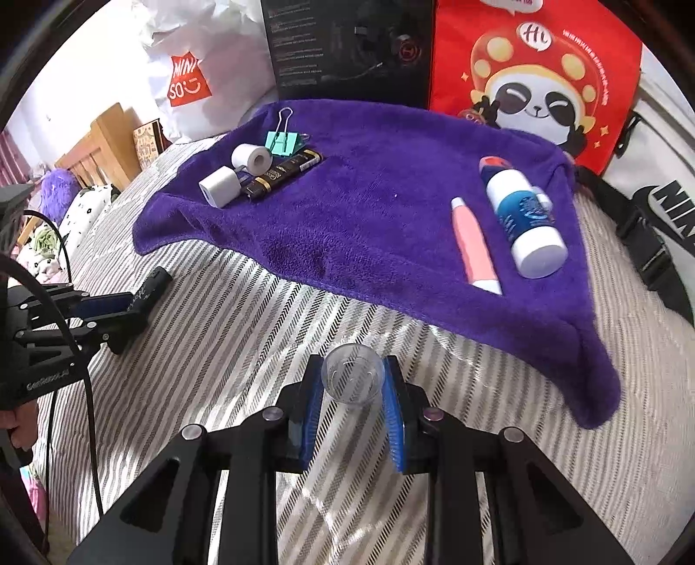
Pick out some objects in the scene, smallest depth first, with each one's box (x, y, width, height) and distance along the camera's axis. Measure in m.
1. white bottle: [486, 168, 82, 111], 0.124 m
2. pink tube: [451, 198, 51, 97], 0.140 m
3. purple towel: [133, 100, 487, 328], 0.181 m
4. white tape roll: [199, 166, 43, 42], 0.193 m
5. white tape roll: [232, 144, 40, 32], 0.214 m
6. black tube: [243, 148, 80, 53], 0.217 m
7. teal binder clip: [265, 107, 43, 49], 0.234 m

